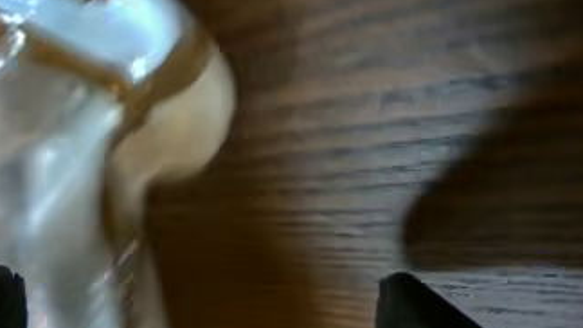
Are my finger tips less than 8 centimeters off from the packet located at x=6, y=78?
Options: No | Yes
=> Yes
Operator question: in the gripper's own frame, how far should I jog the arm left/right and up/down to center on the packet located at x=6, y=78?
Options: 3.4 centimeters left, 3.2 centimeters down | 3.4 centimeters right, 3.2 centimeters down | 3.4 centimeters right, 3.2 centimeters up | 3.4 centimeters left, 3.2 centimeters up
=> 3.4 centimeters left, 3.2 centimeters up
